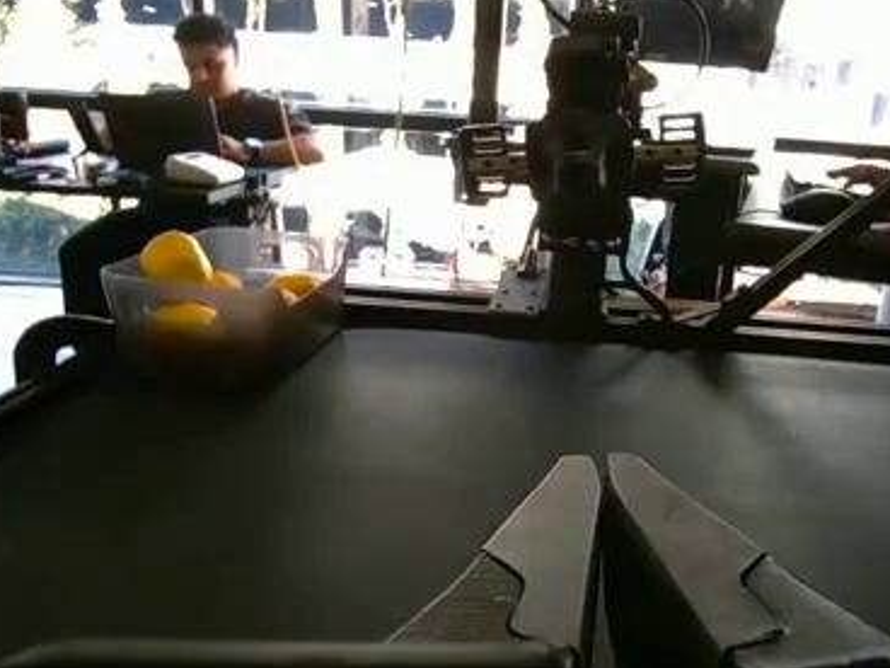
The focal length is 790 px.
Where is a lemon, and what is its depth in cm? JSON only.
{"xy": [172, 260], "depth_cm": 60.3}
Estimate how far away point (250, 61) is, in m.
2.783
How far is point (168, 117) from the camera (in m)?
2.226
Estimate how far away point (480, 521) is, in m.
0.443
